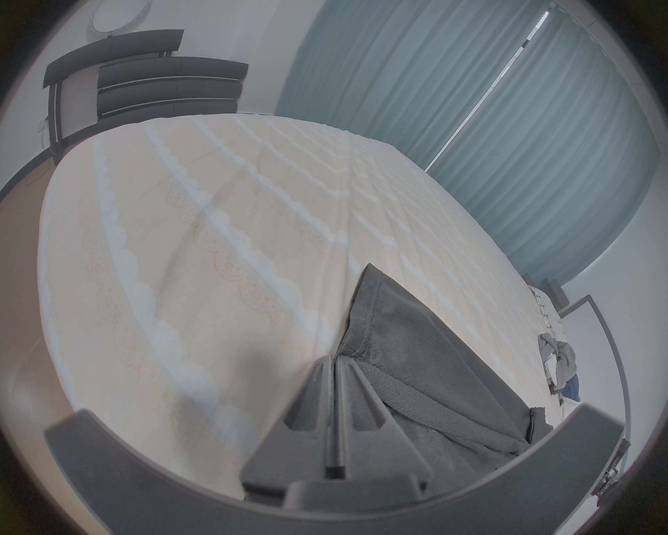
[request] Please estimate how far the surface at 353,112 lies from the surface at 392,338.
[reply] 175.3 centimeters
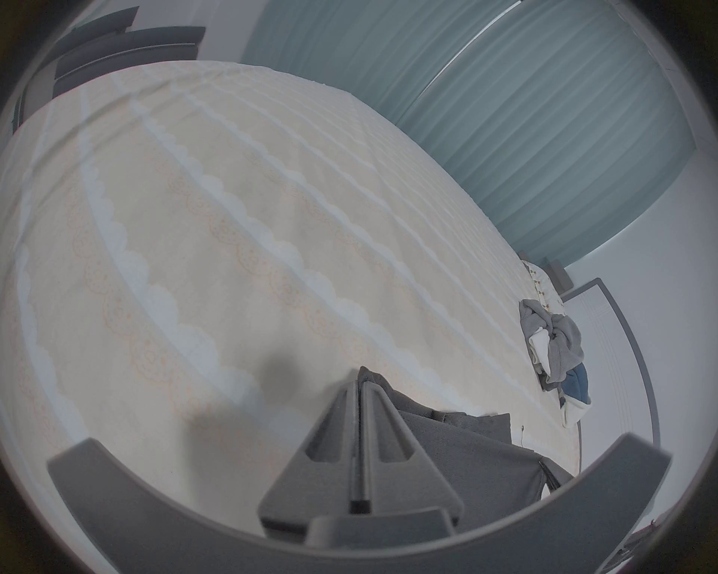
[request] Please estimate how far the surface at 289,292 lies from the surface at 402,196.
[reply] 25.3 centimeters
